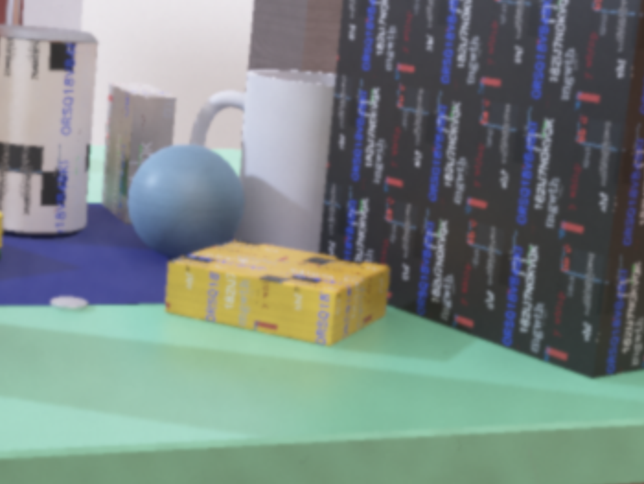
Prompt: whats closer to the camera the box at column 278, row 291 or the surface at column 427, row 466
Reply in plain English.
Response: The surface at column 427, row 466, by the look of it.

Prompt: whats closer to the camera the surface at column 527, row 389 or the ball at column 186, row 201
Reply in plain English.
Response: The surface at column 527, row 389, by the look of it.

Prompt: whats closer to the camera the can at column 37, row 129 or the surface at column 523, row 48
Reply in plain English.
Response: The surface at column 523, row 48, by the look of it.

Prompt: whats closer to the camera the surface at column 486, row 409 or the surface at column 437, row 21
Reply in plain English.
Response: The surface at column 486, row 409, by the look of it.

